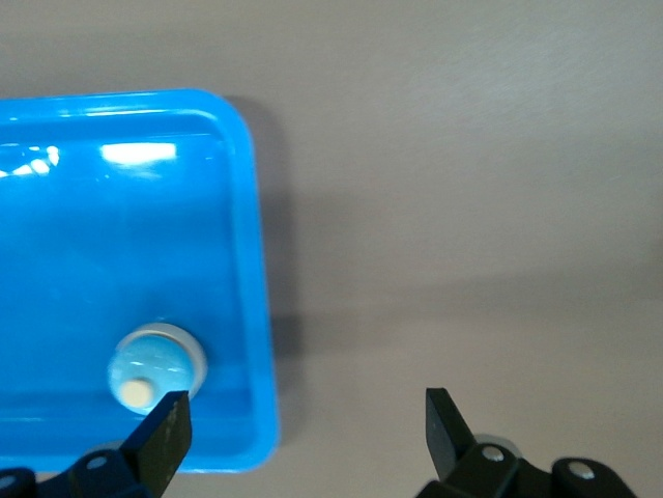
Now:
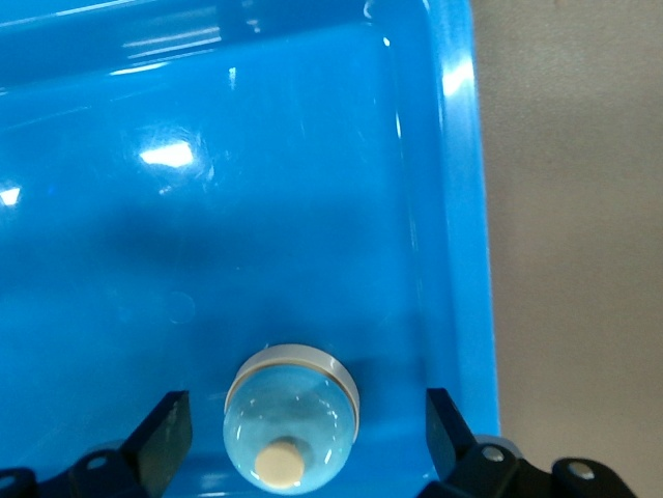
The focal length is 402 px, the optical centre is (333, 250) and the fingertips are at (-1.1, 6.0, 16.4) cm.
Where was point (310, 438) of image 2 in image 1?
[157, 379]
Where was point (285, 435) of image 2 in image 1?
[141, 376]
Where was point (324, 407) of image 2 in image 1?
[171, 361]
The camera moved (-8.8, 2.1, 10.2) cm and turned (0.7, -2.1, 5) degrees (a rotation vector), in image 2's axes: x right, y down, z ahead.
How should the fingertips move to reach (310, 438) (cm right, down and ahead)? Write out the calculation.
Match in image 1: (157, 379)
Lens distortion: small
Without the rotation = (157, 379) rotated by (-0.7, 2.1, -5) degrees = (185, 397)
Shift in x = 185 - 310 = -125 px
Pixels from centre = 185 - 333 = -148 px
Depth = (focal length · move right - pixels from centre · move ahead) / shift = (402 · (-8.8) - (-148) · 10.2) / (-125) = (-3537.6 - (-1509.6)) / (-125) = -2028 / (-125) = 16.2 cm
Right of the camera = (x - centre x) · depth / focal length = (310 - 333) · 16.2 / 402 = -0.9 cm
Down from the camera = (y - centre y) · depth / focal length = (438 - 250) · 16.2 / 402 = 7.6 cm
Offset = (right, down, depth) - fingertips = (-0.9, 7.6, 16.2) - (-1.1, 6.0, 16.4) = (0.2, 1.6, -0.2) cm
Is that point where the fingertips would close? maybe
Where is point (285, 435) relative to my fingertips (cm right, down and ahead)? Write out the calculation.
Match in image 1: (141, 376)
Lens distortion: small
Without the rotation = (141, 376) rotated by (-0.7, 2.1, -5) degrees = (170, 395)
Shift in x = 170 - 285 = -115 px
Pixels from centre = 170 - 333 = -163 px
Depth = (focal length · move right - pixels from centre · move ahead) / shift = (402 · (-8.8) - (-163) · 10.2) / (-115) = (-3537.6 - (-1662.6)) / (-115) = -1875 / (-115) = 16.3 cm
Right of the camera = (x - centre x) · depth / focal length = (285 - 333) · 16.3 / 402 = -1.9 cm
Down from the camera = (y - centre y) · depth / focal length = (435 - 250) · 16.3 / 402 = 7.5 cm
Offset = (right, down, depth) - fingertips = (-1.9, 7.5, 16.3) - (-1.1, 6.0, 16.4) = (-0.8, 1.5, -0.1) cm
Is that point where the fingertips would close? maybe
